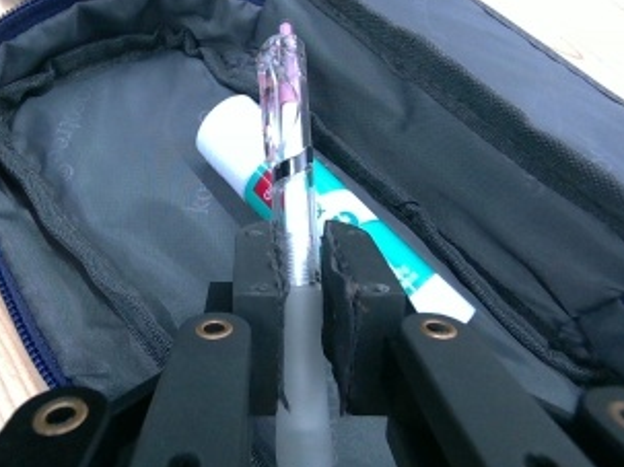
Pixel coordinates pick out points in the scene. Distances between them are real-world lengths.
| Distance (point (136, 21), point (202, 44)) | 3 centimeters. |
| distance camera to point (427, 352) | 7 centimeters. |
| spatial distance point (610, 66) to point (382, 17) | 14 centimeters. |
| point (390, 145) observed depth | 15 centimeters. |
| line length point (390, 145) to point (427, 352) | 10 centimeters. |
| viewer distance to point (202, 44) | 17 centimeters. |
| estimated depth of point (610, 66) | 22 centimeters. |
